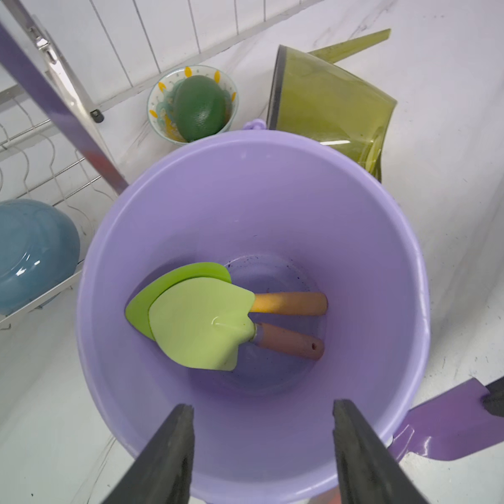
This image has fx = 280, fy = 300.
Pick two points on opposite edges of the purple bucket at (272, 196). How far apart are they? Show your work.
Real size ~ 20.6 cm
Edge pixels: (105, 217), (404, 416)
Size in the image = sqrt((404 - 105)**2 + (416 - 217)**2) = 359 px
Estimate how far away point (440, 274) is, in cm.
34.9
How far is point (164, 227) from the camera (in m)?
0.23
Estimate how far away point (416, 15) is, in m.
0.47
